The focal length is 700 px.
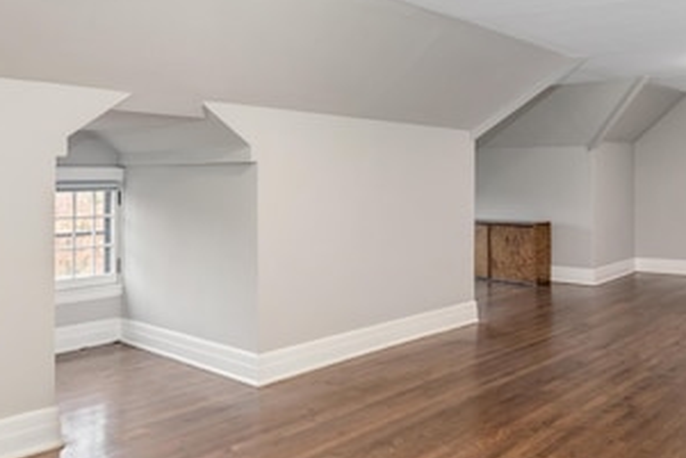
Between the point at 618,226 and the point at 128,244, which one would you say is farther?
the point at 618,226

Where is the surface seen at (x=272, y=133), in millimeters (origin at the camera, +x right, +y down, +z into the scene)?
(-454, -633, 4518)

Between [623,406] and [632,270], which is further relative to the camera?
[632,270]

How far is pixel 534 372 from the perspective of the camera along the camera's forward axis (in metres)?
4.78

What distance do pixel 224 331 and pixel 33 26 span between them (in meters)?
2.44

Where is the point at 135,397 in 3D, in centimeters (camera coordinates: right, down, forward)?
(-125, 101, 435)

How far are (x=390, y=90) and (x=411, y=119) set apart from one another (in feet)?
2.13

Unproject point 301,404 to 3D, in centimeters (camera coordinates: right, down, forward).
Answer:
(-23, 102, 419)

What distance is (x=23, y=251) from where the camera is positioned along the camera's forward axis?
3.49 m

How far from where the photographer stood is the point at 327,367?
4912mm

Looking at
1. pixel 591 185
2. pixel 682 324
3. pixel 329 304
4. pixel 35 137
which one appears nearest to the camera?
pixel 35 137

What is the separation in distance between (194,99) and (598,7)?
2474mm

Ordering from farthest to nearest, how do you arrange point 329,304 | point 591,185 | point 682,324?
1. point 591,185
2. point 682,324
3. point 329,304

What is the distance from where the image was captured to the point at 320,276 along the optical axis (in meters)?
4.93

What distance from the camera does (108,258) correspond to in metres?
5.71

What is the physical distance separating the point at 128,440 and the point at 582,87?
5.85 m

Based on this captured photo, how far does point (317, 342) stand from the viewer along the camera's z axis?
4.94 meters

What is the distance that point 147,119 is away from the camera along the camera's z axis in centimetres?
426

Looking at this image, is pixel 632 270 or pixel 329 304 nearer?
pixel 329 304

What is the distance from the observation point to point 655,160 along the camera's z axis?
8.96 m

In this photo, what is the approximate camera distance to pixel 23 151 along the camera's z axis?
3453 millimetres

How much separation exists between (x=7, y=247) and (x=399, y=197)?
9.68 ft

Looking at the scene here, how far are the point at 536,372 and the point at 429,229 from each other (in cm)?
154
